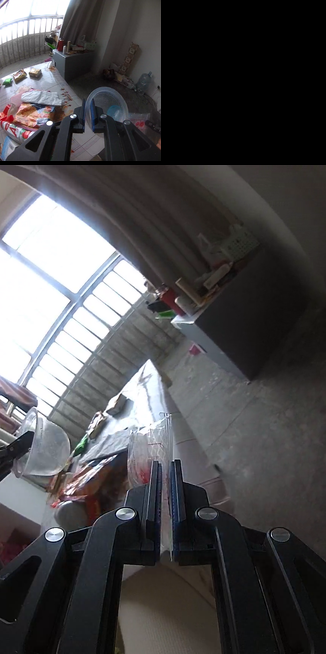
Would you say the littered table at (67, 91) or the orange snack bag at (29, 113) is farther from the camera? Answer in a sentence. Between the littered table at (67, 91) and the orange snack bag at (29, 113), the one lying at greater depth is the littered table.
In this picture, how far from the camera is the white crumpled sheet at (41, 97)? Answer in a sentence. In this image, the depth of the white crumpled sheet at (41, 97) is roughly 269 mm.
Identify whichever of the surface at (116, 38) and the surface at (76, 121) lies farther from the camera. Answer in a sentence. Out of the surface at (116, 38) and the surface at (76, 121), the one further from the camera is the surface at (116, 38).
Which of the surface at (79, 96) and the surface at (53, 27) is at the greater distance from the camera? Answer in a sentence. Of the surface at (79, 96) and the surface at (53, 27), the camera is farther from the surface at (53, 27).
